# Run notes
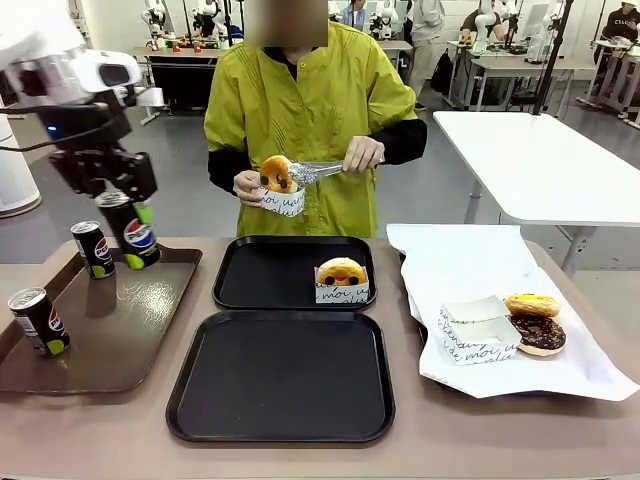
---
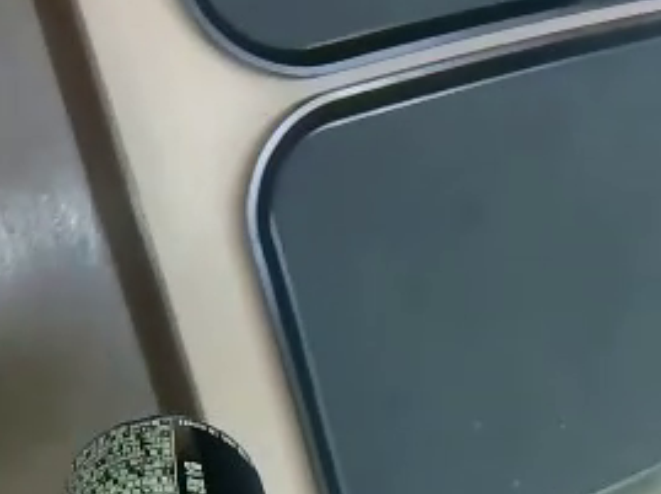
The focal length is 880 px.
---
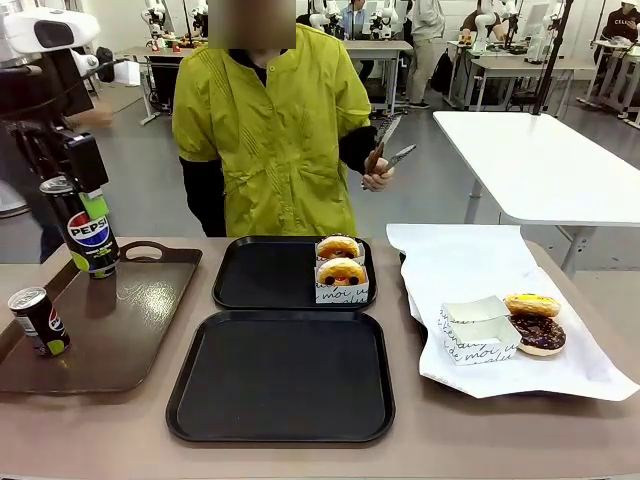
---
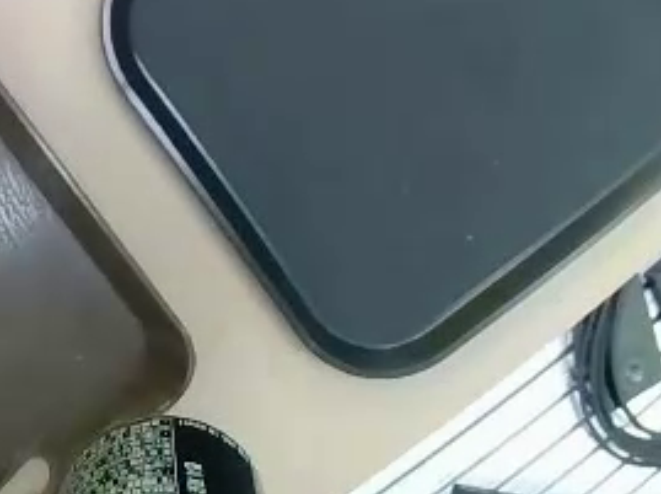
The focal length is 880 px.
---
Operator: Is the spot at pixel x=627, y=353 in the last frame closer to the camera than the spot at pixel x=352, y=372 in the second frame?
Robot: no
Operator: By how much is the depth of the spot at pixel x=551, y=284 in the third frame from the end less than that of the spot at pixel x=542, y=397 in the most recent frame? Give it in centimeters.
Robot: 21.7
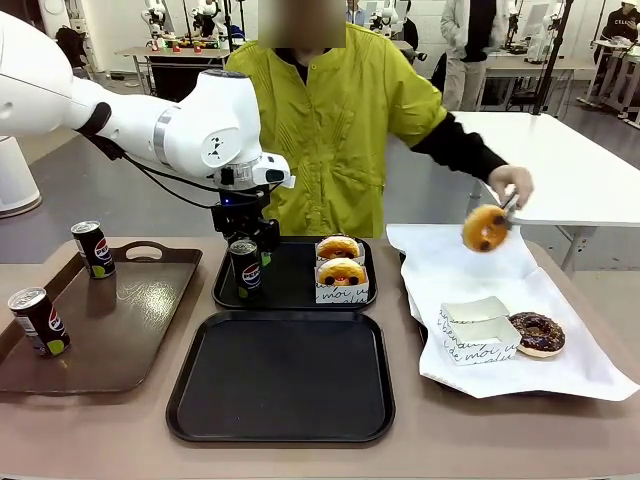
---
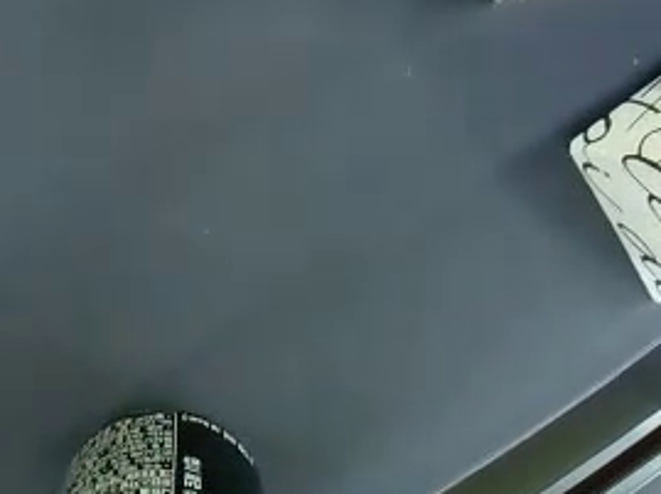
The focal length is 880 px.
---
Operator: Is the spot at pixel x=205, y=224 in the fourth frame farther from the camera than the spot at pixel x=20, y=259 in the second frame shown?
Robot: yes
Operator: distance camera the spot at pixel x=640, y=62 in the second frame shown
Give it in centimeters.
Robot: 47.6
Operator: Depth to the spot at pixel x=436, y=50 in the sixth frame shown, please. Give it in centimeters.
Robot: 21.8
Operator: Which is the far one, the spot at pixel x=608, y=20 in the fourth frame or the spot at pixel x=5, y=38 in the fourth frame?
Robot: spot at pixel x=608, y=20 in the fourth frame
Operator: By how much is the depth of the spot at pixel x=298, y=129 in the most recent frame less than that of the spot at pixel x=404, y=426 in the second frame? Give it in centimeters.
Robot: 23.2
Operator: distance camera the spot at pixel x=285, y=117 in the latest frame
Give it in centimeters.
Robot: 21.4
